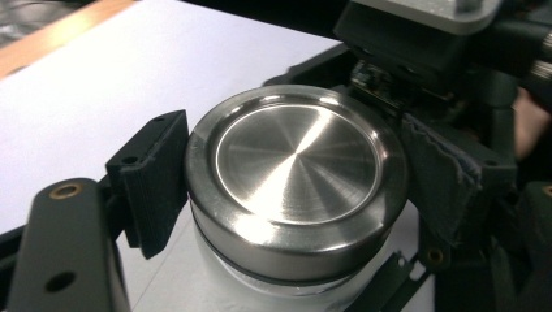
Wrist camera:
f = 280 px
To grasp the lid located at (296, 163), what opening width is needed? The lid located at (296, 163): about 67 millimetres.
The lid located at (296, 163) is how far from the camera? I'd estimate 93 millimetres.
